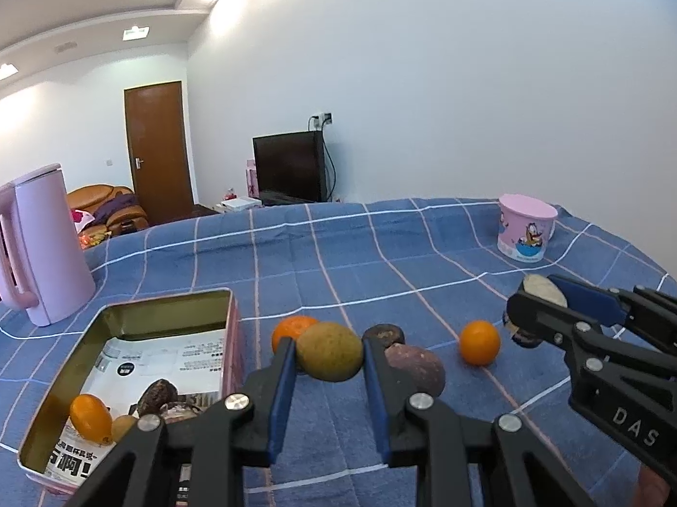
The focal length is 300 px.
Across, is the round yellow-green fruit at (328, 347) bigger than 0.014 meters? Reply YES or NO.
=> YES.
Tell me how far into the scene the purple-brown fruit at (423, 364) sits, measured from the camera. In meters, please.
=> Roughly 0.17 meters.
